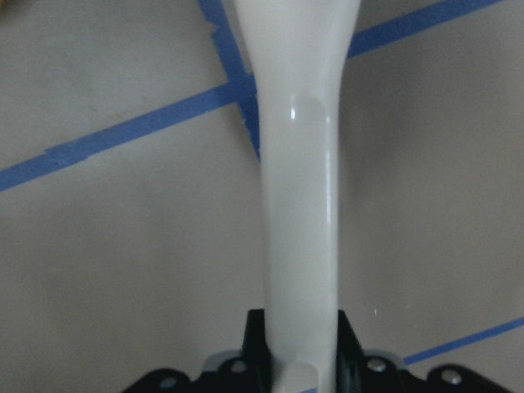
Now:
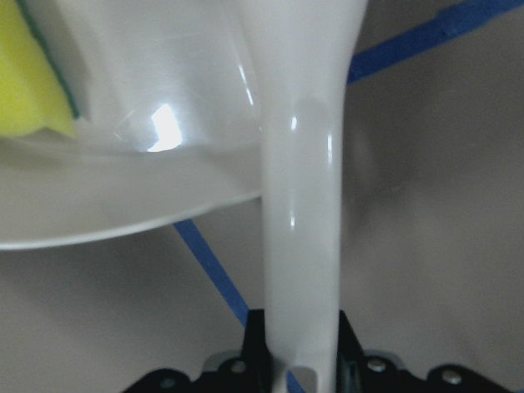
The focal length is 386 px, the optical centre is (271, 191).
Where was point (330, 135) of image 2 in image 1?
moved
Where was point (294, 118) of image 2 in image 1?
moved
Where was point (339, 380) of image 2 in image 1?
on the gripper
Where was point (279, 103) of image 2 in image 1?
moved
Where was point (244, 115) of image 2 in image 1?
out of view
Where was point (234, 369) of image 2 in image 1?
on the gripper
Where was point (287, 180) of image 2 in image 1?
moved
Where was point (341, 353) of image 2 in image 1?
on the gripper
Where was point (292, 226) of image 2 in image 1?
moved
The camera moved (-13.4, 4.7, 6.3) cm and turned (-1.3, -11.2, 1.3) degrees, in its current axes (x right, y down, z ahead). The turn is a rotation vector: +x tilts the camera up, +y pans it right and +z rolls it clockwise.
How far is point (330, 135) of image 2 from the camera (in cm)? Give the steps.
Match in image 1: it moved, so can't triangulate
Depth ≈ 10.5 cm
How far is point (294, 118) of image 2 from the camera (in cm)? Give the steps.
Match in image 1: it moved, so can't triangulate
Depth ≈ 10.3 cm
